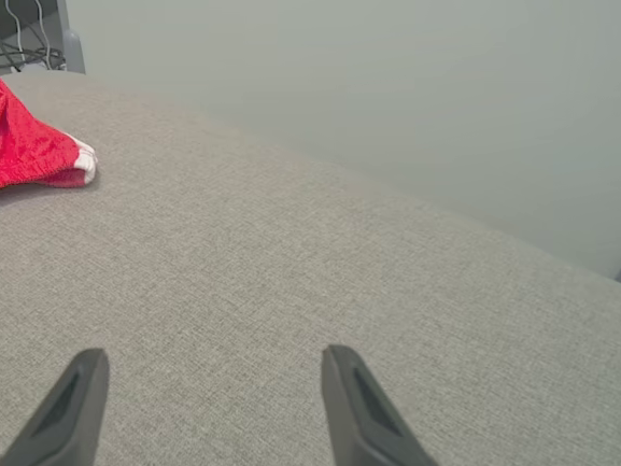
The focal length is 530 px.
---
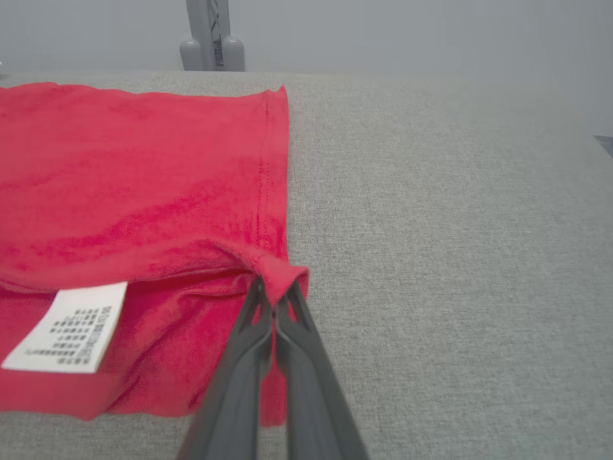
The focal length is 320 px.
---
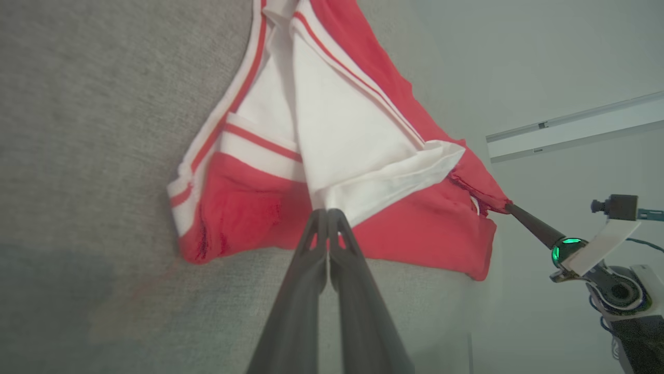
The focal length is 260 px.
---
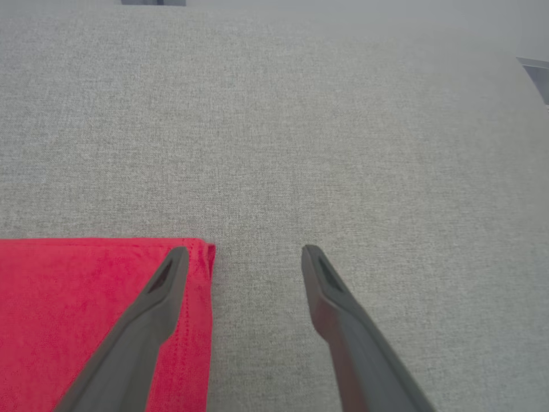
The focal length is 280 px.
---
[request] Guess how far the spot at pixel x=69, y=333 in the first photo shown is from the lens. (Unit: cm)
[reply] Looks like 24.1 centimeters.
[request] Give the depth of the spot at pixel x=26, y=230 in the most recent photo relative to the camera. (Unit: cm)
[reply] About 13.2 centimeters.
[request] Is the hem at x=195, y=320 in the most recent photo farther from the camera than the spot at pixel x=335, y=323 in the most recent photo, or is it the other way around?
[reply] The hem at x=195, y=320 in the most recent photo, it's more distant.
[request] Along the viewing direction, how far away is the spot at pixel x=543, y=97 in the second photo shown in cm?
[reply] Its depth is about 32.7 centimeters.
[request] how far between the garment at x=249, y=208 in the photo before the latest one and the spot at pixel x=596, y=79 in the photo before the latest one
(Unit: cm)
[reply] They're about 131.1 centimeters apart.
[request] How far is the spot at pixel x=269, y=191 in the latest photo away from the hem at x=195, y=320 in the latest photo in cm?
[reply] Just about 8.2 centimeters.
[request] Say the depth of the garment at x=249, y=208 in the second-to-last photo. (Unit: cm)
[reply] Looks like 12.1 centimeters.
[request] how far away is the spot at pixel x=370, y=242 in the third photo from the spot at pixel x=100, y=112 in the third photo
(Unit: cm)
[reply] Estimated: 17.4 centimeters.
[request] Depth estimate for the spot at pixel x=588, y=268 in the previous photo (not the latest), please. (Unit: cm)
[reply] Around 29.8 centimeters.
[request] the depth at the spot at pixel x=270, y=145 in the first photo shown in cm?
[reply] It's roughly 46.0 centimeters from the lens.
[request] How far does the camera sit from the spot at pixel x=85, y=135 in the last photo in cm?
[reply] That's 15.7 centimeters.
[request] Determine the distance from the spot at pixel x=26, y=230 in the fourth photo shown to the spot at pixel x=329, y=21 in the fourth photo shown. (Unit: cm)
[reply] Just about 26.9 centimeters.
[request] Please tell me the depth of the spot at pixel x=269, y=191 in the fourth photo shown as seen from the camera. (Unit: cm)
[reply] It's 17.0 centimeters away.
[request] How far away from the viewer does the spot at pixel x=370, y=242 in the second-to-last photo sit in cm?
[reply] It's roughly 20.0 centimeters from the lens.
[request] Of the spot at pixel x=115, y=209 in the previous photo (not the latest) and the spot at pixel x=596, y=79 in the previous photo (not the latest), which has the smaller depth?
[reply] The spot at pixel x=115, y=209 in the previous photo (not the latest), I think.
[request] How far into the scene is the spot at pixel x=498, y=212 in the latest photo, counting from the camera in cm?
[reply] 20.5 centimeters.
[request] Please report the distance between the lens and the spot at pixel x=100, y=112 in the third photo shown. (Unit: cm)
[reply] 8.8 centimeters.
